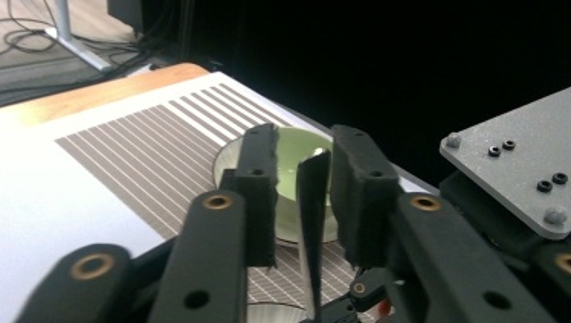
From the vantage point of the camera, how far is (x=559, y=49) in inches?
35.47

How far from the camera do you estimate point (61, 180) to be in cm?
33.5

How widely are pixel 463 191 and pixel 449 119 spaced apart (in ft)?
3.671

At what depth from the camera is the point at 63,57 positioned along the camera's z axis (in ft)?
5.563

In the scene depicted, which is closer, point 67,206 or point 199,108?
point 67,206

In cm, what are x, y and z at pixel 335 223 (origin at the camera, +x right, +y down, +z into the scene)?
(5.4, 6.7, 36.1)

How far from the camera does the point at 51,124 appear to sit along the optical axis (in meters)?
0.392

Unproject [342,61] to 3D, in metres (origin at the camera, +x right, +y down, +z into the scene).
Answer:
(0.224, -0.393, 1.297)

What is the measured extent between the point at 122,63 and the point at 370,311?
1907 mm

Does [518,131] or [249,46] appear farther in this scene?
[249,46]

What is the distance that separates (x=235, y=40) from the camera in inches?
62.04

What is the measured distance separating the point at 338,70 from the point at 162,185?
108.9 cm

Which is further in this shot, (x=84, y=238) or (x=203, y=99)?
(x=203, y=99)

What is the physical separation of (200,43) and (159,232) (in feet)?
4.765

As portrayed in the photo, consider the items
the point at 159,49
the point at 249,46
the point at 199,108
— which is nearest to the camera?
the point at 199,108

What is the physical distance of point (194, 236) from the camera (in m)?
0.063

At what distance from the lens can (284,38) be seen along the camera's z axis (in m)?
1.413

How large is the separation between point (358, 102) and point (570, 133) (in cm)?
122.8

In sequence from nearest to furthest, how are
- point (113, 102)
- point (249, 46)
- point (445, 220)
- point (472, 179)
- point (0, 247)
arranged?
1. point (445, 220)
2. point (472, 179)
3. point (0, 247)
4. point (113, 102)
5. point (249, 46)

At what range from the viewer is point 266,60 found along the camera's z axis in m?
1.513

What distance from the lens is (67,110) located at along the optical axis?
0.444m

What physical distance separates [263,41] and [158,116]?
1130mm

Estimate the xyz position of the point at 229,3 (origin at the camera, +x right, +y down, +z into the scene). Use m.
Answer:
(-0.257, -0.730, 1.513)
